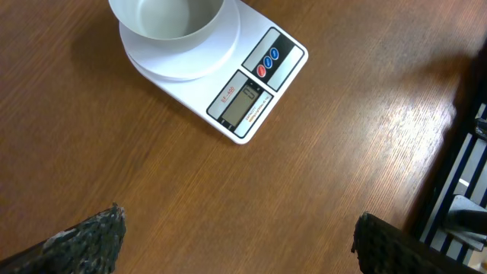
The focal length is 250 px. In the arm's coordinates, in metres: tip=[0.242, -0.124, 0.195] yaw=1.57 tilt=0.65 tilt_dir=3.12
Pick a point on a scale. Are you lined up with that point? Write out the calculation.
Scale: at (229, 77)
Where the gripper would land if it went straight down: (240, 197)
Gap right in the image ≈ -0.015 m
Gap up in the image ≈ 0.143 m
Image right, in the arm's axes = (cos(yaw), sin(yaw)) = (cos(1.57), sin(1.57)) = (0.001, 1.000)
Image up, in the arm's axes = (-sin(yaw), cos(yaw)) = (-1.000, 0.001)
Move = gap right × image right + gap up × image up = -0.015 × (0.001, 1.000) + 0.143 × (-1.000, 0.001) = (-0.143, -0.015) m
Target = tip + move = (0.242, -0.124) + (-0.143, -0.015) = (0.099, -0.139) m
Distance to move = √((-0.143)² + (-0.015)²) = 0.144 m
Lined up (within 0.02 m)? 0.144 ≥ 0.02, so no
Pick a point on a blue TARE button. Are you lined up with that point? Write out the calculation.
Blue TARE button: at (268, 61)
Where the gripper would land if it went straight down: (240, 197)
Gap right in the image ≈ 0.033 m
Gap up in the image ≈ 0.167 m
Image right, in the arm's axes = (cos(yaw), sin(yaw)) = (cos(1.57), sin(1.57)) = (0.001, 1.000)
Image up, in the arm's axes = (-sin(yaw), cos(yaw)) = (-1.000, 0.001)
Move = gap right × image right + gap up × image up = 0.033 × (0.001, 1.000) + 0.167 × (-1.000, 0.001) = (-0.167, 0.033) m
Target = tip + move = (0.242, -0.124) + (-0.167, 0.033) = (0.075, -0.091) m
Distance to move = √((-0.167)² + 0.033²) = 0.170 m
Lined up (within 0.02 m)? 0.170 ≥ 0.02, so no
